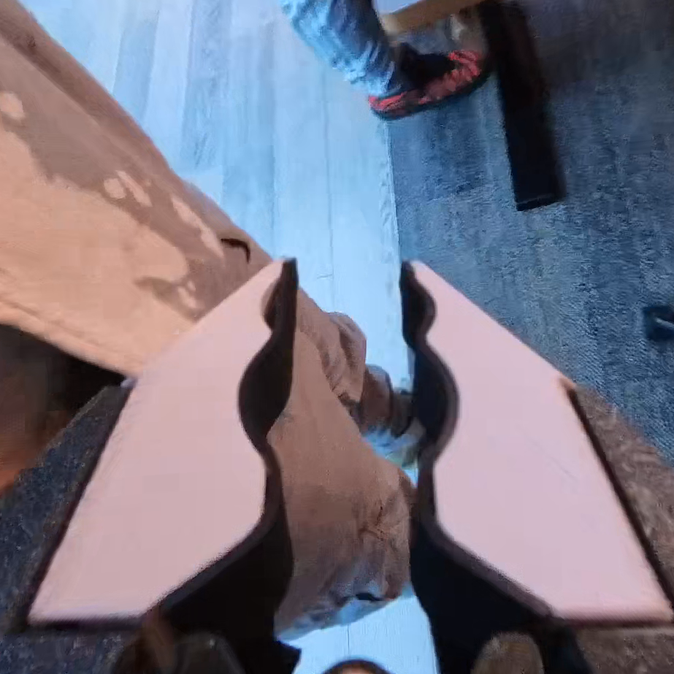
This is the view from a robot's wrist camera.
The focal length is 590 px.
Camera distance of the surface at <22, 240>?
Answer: ~0.262 metres
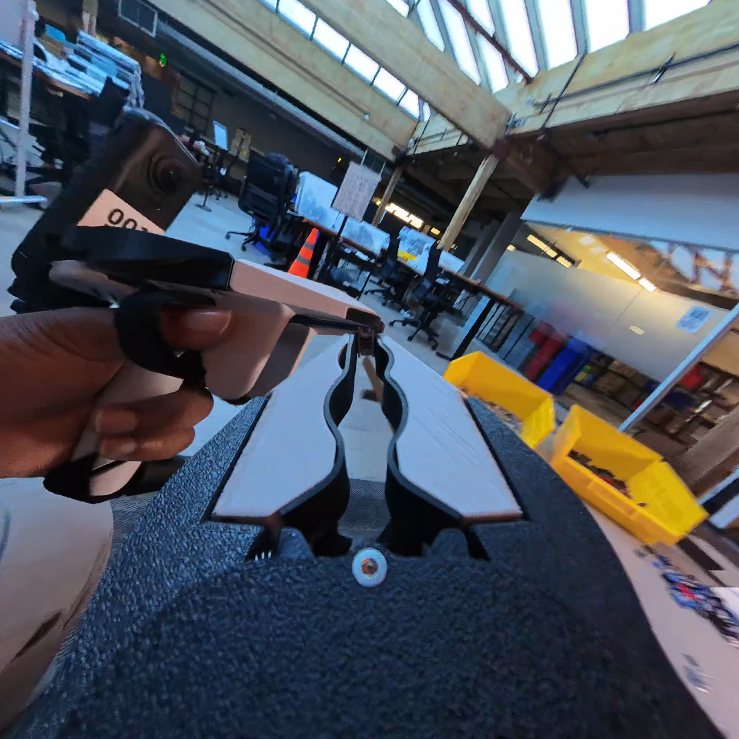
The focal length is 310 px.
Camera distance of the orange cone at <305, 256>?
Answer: ~2.659 metres
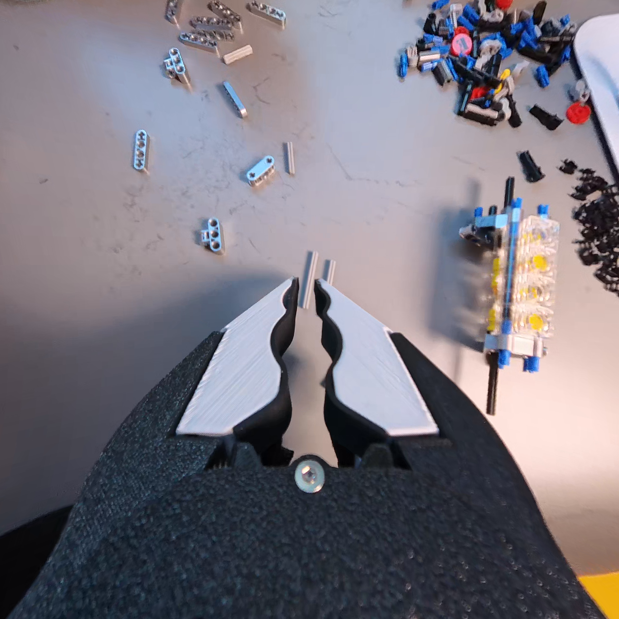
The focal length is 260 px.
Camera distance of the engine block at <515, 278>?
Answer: ~0.140 metres
